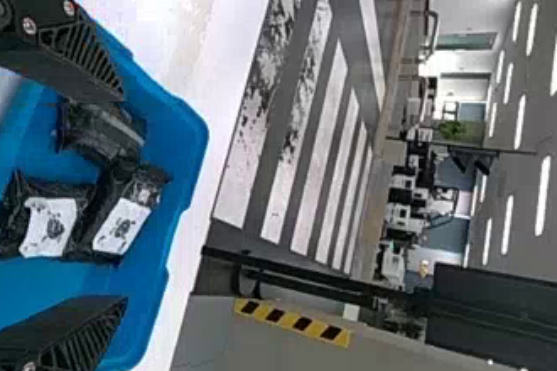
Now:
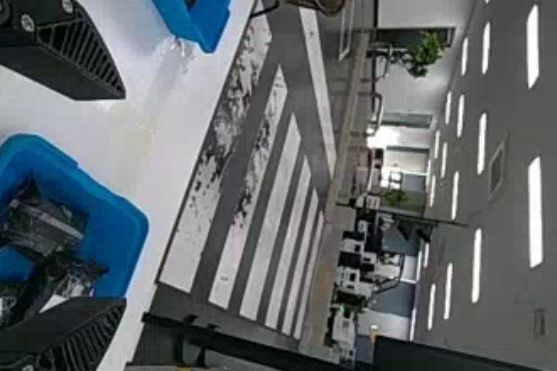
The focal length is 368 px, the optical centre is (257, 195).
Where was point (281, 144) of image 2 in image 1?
[326, 73]
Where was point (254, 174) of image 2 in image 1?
[300, 107]
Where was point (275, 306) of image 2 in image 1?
[325, 241]
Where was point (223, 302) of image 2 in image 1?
[274, 238]
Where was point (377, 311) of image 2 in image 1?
[427, 247]
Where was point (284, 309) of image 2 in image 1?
[334, 245]
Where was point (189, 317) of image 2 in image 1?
[244, 251]
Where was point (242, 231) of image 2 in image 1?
[290, 167]
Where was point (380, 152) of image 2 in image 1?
[434, 81]
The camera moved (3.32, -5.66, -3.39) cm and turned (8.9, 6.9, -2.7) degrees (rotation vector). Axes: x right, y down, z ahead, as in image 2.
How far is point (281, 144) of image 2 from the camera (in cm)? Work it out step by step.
Match in image 1: (326, 73)
Lens distortion: small
With the camera's turn undone = (326, 73) rotated by (-8.9, -6.9, 2.7) degrees = (283, 137)
Disparity in y = 137 - 144 = -7 px, too small to triangulate
Depth by eye ≈ 385.7 cm
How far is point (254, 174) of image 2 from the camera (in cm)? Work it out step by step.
Match in image 1: (300, 107)
Lens distortion: small
With the camera's turn undone = (300, 107) rotated by (-8.9, -6.9, 2.7) degrees = (258, 167)
Disparity in y = 167 - 174 = -7 px, too small to triangulate
Depth by eye ≈ 321.9 cm
